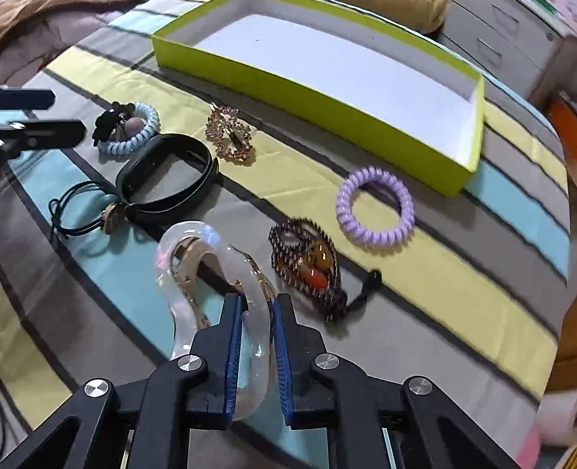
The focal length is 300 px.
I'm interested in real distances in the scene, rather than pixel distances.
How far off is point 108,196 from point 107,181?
2.8 cm

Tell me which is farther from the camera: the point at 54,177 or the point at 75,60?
the point at 75,60

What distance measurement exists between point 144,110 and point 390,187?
186 millimetres

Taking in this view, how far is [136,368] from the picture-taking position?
0.132 meters

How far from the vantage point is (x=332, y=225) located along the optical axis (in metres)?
0.176

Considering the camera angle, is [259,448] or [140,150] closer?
[259,448]

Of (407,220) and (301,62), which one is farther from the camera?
(301,62)

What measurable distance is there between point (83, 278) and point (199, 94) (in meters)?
0.162

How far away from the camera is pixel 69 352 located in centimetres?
12.9

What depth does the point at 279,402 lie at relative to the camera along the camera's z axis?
0.134 m

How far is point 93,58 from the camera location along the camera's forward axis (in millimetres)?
241

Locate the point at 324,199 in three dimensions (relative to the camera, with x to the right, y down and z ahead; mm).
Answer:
(22, -21, 183)

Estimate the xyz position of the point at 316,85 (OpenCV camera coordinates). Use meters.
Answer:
(0.026, -0.121, 0.226)

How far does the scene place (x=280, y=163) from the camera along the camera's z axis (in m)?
0.192

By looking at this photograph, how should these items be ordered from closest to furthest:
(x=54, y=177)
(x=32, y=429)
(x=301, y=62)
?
(x=32, y=429) < (x=54, y=177) < (x=301, y=62)

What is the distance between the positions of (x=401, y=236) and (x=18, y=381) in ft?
0.826

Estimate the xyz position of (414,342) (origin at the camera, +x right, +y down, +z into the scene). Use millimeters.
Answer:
(71, 59, 151)

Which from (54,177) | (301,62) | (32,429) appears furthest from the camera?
(301,62)

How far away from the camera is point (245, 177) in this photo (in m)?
0.186

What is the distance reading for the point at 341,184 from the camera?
188mm

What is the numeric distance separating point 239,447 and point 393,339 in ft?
0.318

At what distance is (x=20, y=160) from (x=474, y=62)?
112.5cm

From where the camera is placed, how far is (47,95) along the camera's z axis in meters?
0.170
